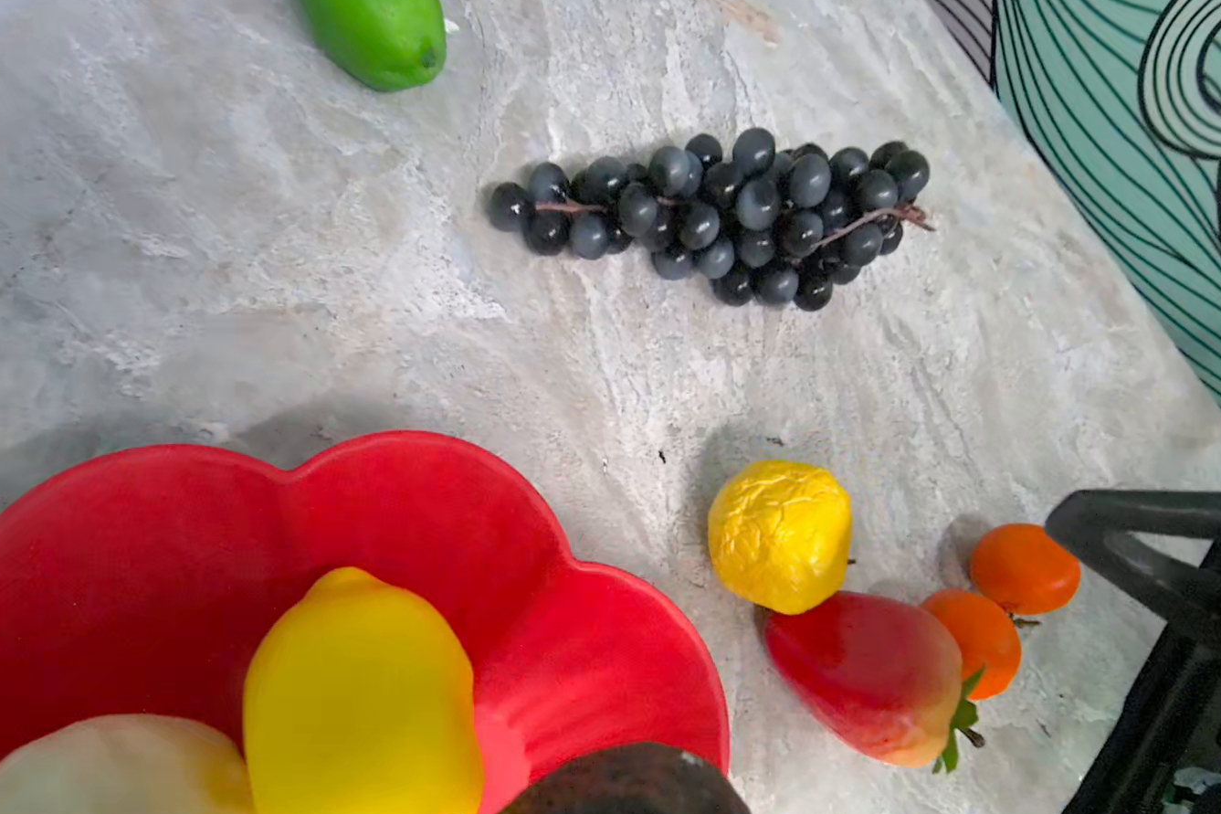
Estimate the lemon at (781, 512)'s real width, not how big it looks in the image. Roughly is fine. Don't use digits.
Five centimetres.

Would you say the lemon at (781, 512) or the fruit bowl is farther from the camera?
The lemon.

